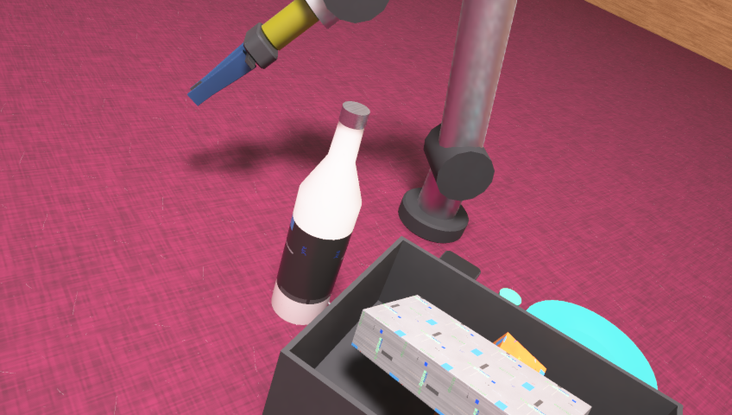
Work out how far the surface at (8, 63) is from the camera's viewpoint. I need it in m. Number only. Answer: 1.002
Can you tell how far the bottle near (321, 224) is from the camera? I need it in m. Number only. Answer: 0.595
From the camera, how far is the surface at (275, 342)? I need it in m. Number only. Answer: 0.658
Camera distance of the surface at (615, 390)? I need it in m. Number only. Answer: 0.626
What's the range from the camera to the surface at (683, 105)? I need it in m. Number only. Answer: 2.191
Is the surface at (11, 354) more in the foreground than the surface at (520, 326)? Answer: yes
